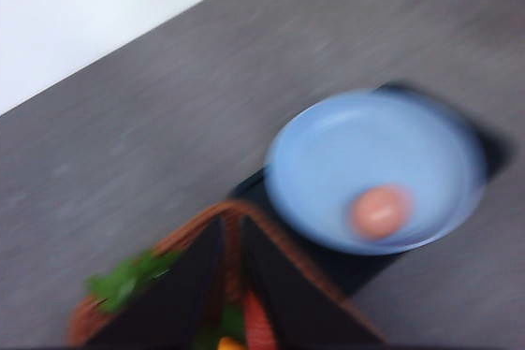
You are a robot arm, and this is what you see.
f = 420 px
- Verify: width of the egg at pixel (380, 211) > 130 mm? Write 1 for yes and 0 for no.
- 0
- how far the egg at pixel (380, 211) from the brown wicker basket at pixel (89, 319)
Report lengths in mm.
- 282 mm
